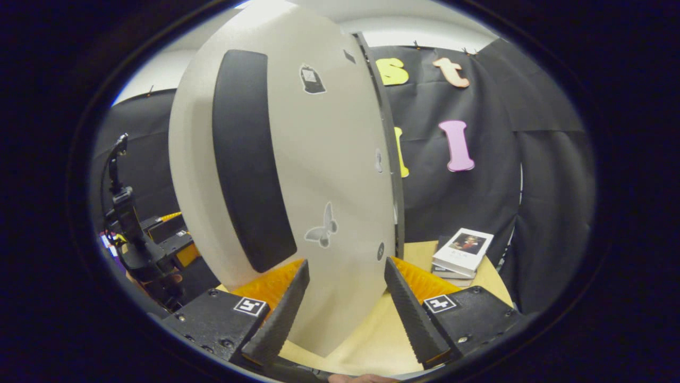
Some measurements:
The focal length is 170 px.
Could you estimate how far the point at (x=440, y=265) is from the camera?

approximately 46.0 centimeters

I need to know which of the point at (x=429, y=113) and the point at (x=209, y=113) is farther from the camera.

the point at (x=429, y=113)

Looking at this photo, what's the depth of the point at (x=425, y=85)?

approximately 69.6 centimeters

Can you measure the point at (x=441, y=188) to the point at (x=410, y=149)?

approximately 27.6 centimeters

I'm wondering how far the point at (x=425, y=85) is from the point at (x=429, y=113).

approximately 21.4 centimeters

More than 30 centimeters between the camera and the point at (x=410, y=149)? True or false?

true

